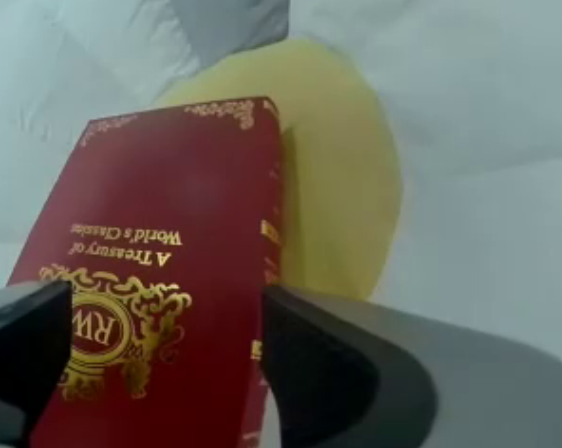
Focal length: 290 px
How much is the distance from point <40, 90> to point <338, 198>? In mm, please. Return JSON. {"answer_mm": 411}
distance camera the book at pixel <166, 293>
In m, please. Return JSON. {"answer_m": 0.148}
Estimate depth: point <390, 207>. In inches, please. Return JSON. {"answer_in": 7.7}
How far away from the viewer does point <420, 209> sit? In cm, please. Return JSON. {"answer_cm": 18.9}
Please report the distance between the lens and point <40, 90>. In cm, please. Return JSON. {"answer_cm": 27.3}
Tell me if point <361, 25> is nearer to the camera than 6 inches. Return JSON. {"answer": false}
